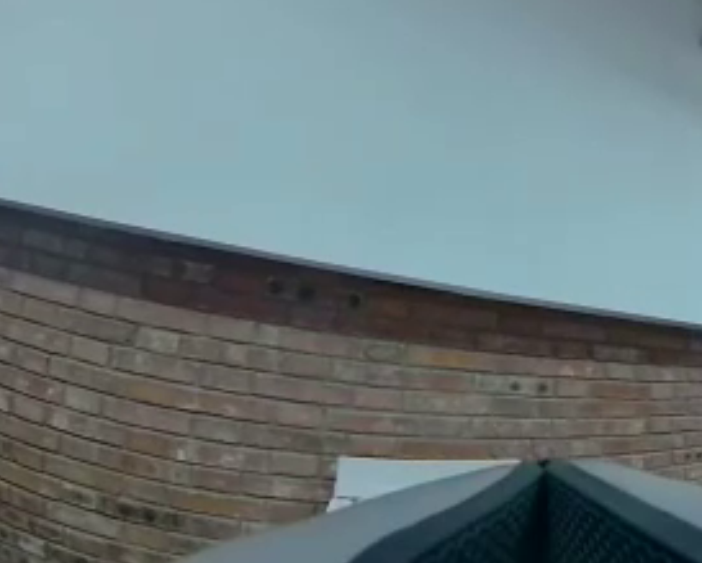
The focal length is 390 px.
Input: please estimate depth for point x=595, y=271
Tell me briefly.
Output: About 35.9 inches from the camera.
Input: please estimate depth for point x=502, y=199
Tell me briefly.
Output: About 37.2 inches from the camera.
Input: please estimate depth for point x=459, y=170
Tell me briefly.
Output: About 37.7 inches from the camera.
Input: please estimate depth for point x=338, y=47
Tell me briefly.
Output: About 40.1 inches from the camera.
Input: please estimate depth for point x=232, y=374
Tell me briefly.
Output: About 39.5 inches from the camera.
